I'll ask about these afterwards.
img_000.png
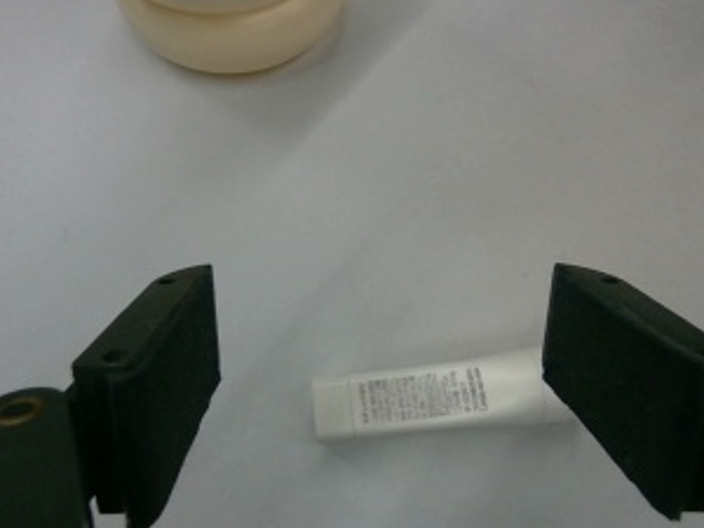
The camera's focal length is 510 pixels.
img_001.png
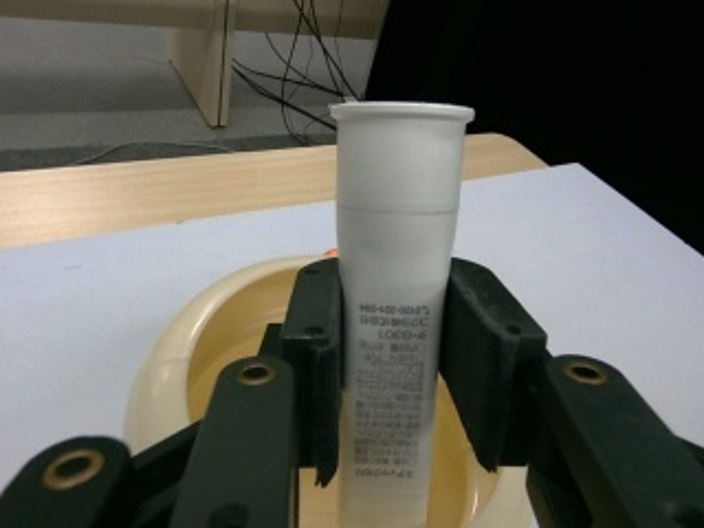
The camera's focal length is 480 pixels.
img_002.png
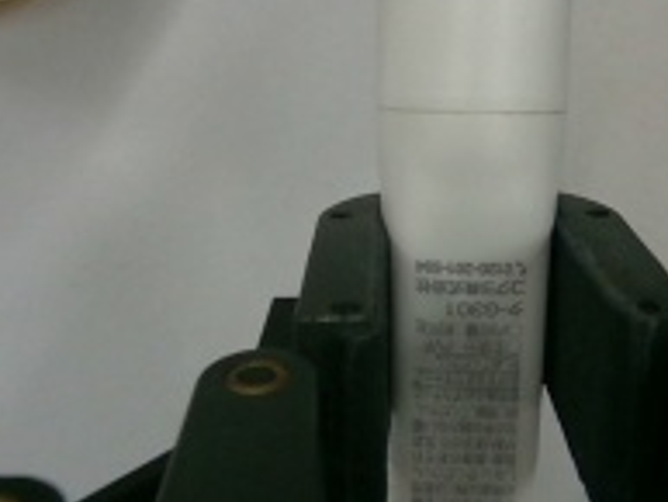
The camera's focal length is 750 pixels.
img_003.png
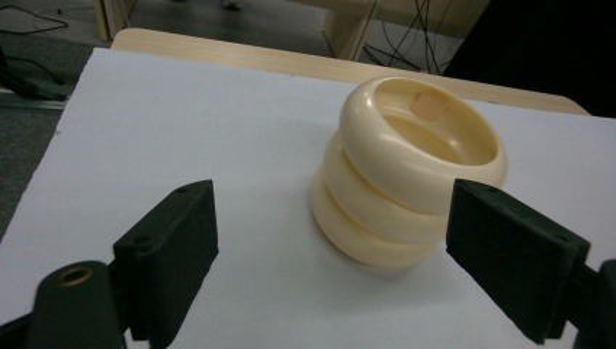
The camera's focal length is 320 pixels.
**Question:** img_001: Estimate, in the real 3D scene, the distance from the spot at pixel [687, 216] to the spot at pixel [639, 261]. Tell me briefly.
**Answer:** About 48.7 centimetres.

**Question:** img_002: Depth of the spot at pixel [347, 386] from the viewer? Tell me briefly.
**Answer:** Approximately 7.5 centimetres.

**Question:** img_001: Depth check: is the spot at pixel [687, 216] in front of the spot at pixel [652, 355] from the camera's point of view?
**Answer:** no

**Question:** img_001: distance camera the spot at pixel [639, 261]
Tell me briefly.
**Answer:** Depth: 37.8 centimetres.

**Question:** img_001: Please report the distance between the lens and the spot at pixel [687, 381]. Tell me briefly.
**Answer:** I'd say 29.3 centimetres.

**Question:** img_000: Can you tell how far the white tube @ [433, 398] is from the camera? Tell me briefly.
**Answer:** Roughly 16.5 centimetres from the viewpoint.

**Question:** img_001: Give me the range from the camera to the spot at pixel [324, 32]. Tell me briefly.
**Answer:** Roughly 144.1 centimetres.

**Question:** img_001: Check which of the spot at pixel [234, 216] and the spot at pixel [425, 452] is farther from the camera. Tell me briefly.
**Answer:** The spot at pixel [234, 216] is more distant.

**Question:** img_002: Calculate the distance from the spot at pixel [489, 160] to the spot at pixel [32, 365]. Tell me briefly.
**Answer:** Close to 14.0 centimetres.

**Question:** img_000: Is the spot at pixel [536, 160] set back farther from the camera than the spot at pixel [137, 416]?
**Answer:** yes

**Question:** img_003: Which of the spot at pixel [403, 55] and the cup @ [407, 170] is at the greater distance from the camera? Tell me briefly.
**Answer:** That would be the spot at pixel [403, 55].

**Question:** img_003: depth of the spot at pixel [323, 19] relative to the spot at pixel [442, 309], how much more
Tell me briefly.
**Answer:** 207.0 centimetres farther.

